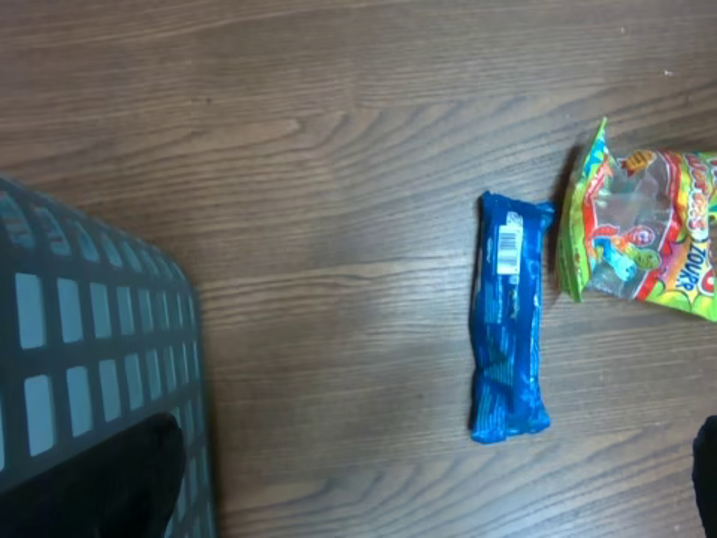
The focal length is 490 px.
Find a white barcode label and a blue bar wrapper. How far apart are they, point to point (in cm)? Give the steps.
White barcode label: pixel (511, 232), depth ≈ 37.0 cm
Blue bar wrapper: pixel (508, 416), depth ≈ 36.8 cm
Gap in the image plane ≈ 13.9 cm
Depth gap = 37.0 − 36.8 = 0.2 cm
Total distance = √(gap in the image plane² + depth gap²) = √(13.9² + 0.2²) = 13.9 cm
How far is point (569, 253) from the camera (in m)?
0.359
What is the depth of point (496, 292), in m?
0.369
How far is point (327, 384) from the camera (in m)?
0.382
